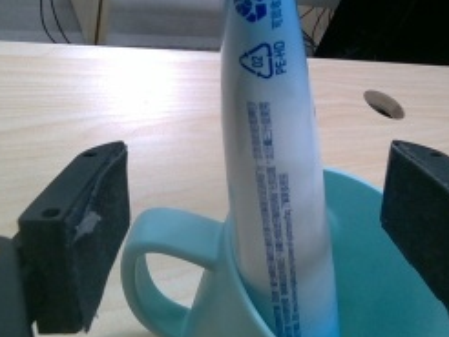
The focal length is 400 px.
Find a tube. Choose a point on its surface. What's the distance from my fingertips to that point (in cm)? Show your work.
Where the fingertips would meet: at (251, 168), depth ~ 11.4 cm
Tube: at (276, 188), depth ~ 8.8 cm
Ahead = object depth - fingertip depth = 8.8 - 11.4 = -2.6 cm
Right of the fingertips ~ 0.4 cm
Down from the fingertips ~ 0.3 cm
Distance = sqrt(ahead**2 + right**2 + down**2) = sqrt((-2.6)**2 + 0.4**2 + 0.3**2) = 2.6 cm
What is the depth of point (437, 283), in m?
0.082
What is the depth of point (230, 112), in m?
0.083
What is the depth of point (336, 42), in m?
1.461
